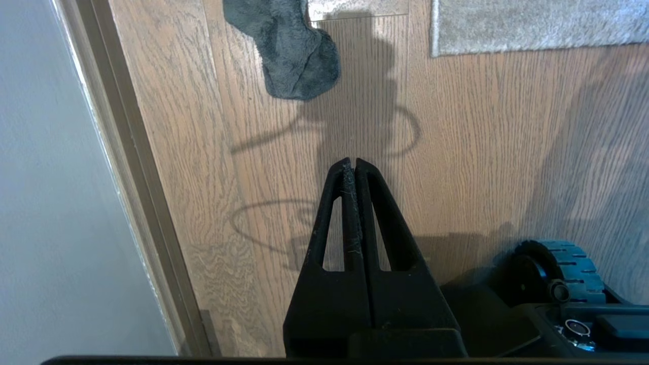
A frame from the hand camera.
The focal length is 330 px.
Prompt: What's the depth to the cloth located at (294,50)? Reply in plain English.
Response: Roughly 35.9cm.

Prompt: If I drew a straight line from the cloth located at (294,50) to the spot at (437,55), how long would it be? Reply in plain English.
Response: Roughly 19.4cm.

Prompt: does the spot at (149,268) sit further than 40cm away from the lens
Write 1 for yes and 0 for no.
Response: 1

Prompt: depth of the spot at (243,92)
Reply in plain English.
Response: The camera is 45.4cm from the spot at (243,92).

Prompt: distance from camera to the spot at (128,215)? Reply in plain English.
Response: 44.6cm or so.

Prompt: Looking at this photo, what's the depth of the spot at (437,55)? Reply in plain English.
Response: 42.8cm from the camera.

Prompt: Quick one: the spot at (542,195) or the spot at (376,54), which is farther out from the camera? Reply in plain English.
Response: The spot at (542,195), I'd say.

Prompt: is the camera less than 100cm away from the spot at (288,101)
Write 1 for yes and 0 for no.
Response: 1

